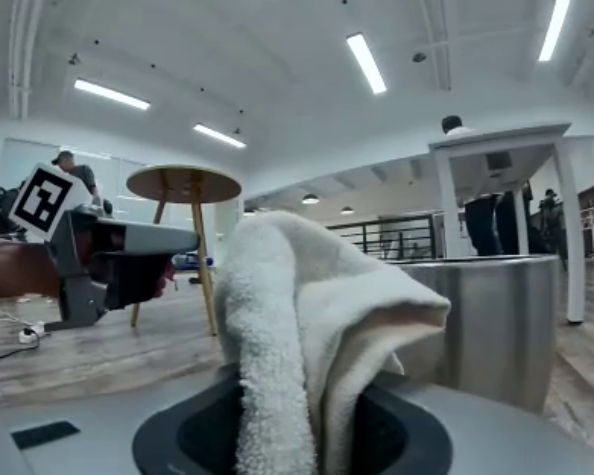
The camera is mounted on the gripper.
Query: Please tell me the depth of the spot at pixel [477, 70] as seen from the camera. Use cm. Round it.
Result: 296 cm
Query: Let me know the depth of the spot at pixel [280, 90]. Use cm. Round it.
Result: 420 cm
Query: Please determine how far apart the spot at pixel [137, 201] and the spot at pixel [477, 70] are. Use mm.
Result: 6792 mm
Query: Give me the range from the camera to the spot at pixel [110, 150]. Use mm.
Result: 3501 mm
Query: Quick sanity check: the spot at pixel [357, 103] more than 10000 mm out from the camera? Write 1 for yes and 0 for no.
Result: 0
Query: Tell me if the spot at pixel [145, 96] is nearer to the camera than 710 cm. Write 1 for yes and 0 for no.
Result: 1
